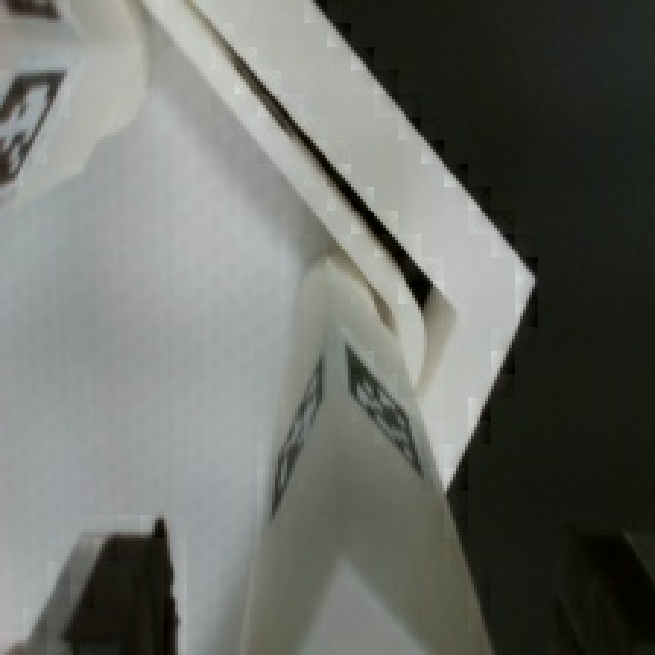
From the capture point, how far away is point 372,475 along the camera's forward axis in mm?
83

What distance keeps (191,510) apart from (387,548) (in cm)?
14.9

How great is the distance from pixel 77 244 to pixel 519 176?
6.88 inches

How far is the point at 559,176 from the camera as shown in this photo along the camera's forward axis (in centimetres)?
18.8

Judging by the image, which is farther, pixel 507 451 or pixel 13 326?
pixel 507 451

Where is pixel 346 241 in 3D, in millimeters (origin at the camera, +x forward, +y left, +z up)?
(162, -5, 16)

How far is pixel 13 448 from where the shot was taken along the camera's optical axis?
0.191 meters

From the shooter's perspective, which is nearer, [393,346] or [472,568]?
[393,346]

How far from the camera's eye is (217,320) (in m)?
0.188

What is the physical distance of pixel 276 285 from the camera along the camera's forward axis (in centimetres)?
18.7

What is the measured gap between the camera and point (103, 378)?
0.189 metres

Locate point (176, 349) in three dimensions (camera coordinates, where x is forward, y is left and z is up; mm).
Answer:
(189, 63, -6)

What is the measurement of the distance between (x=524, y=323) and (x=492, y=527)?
0.055m

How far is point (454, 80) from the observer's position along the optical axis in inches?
7.08

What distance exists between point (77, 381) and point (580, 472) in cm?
21.8

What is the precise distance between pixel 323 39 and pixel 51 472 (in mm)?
150

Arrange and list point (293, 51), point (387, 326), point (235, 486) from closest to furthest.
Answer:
1. point (293, 51)
2. point (387, 326)
3. point (235, 486)

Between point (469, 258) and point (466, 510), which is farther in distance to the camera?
point (466, 510)

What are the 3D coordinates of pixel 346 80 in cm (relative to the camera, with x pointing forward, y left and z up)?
(15.1, -0.5, 4.4)

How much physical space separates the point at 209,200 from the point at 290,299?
0.039 metres

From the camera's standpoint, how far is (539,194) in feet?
0.620

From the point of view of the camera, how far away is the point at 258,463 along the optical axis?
7.81 inches

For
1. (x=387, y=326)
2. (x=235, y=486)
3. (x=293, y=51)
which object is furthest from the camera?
(x=235, y=486)
